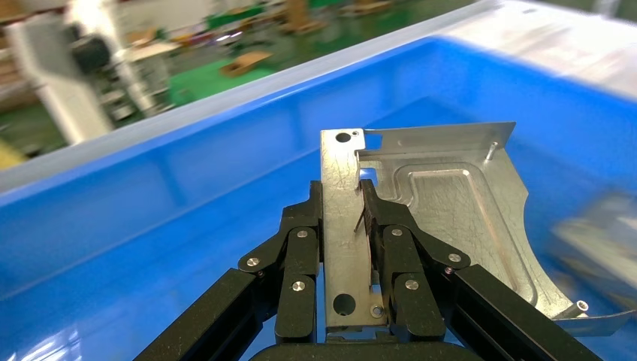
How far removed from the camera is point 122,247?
0.282 meters

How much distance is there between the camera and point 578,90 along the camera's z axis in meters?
0.271

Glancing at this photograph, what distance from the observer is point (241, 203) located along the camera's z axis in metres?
0.305

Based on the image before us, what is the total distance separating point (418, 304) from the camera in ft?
0.291

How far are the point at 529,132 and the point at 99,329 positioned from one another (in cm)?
40.4

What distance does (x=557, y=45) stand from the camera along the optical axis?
1.654ft

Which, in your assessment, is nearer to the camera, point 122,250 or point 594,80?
point 122,250

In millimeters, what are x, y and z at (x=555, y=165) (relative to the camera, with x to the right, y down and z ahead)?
(217, -17, 297)

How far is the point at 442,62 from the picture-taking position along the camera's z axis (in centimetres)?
36.7

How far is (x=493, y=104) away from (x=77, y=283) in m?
0.416

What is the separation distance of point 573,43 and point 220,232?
590 millimetres

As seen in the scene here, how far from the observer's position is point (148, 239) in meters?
0.284

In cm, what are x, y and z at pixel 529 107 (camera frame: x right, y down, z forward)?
(20.1, -7.3, 30.9)

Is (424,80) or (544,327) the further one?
(424,80)

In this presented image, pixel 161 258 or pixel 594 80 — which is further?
pixel 594 80

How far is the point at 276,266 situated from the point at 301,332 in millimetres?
33

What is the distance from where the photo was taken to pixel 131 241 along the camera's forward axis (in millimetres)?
284

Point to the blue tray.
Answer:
(188, 187)
